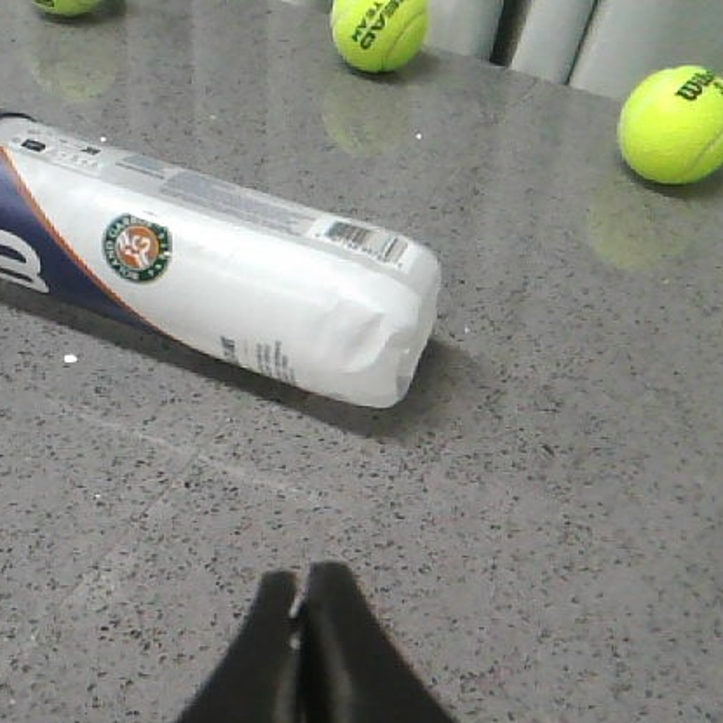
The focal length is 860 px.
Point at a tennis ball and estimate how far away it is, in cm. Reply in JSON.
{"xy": [680, 117], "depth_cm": 49.0}
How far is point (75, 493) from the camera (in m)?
0.324
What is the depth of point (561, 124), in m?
0.580
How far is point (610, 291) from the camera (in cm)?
45.0
